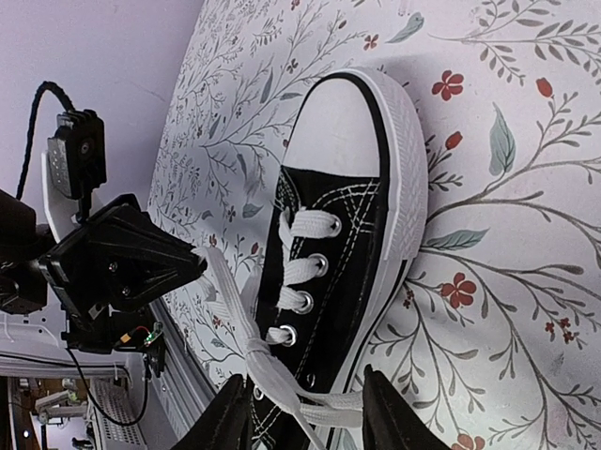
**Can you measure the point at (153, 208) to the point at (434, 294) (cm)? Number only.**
52.9

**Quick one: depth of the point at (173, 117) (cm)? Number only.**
52.4

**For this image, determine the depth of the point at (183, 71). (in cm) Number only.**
53.0

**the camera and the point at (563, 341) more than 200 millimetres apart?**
No.

